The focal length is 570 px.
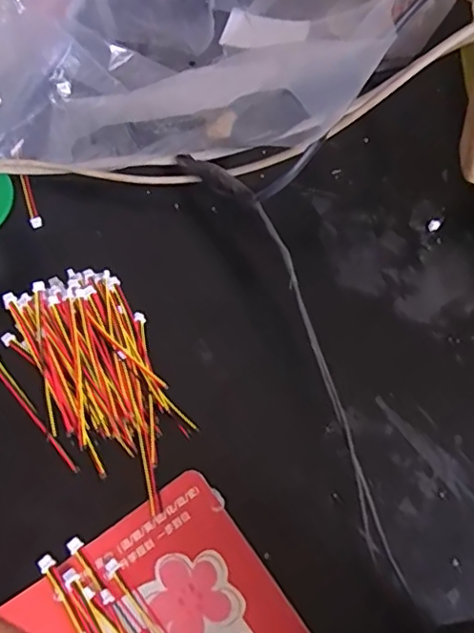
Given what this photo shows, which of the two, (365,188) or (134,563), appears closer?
(134,563)

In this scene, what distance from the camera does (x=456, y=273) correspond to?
29.8 centimetres

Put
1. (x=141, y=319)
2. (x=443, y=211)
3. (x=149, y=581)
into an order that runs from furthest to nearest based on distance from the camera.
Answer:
1. (x=443, y=211)
2. (x=141, y=319)
3. (x=149, y=581)

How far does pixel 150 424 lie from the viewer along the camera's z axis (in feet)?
0.845

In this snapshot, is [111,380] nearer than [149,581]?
No

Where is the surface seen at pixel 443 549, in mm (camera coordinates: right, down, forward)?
(82, 92, 238)

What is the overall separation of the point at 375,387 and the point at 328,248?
3.10 inches

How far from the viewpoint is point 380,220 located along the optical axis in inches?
12.36

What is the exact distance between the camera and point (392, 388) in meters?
0.270

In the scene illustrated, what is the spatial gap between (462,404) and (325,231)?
11.1cm

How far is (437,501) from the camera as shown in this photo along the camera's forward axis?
9.74 inches

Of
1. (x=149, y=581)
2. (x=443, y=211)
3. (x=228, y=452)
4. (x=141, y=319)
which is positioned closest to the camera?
(x=149, y=581)

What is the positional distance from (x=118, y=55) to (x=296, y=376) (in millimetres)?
218

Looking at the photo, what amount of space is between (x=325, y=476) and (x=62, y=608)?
0.114 m

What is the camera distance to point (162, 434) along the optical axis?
0.845ft

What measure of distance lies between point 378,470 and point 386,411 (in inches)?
1.07

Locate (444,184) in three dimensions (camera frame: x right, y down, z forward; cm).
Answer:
(12.1, -7.7, 32.6)

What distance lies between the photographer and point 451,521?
0.798 ft

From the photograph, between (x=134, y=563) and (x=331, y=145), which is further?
(x=331, y=145)

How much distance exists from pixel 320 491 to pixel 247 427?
4.1cm

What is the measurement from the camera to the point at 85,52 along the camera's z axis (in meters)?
0.329

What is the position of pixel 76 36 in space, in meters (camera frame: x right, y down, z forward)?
(-0.095, -0.166, 0.323)

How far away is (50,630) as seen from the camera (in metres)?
0.223
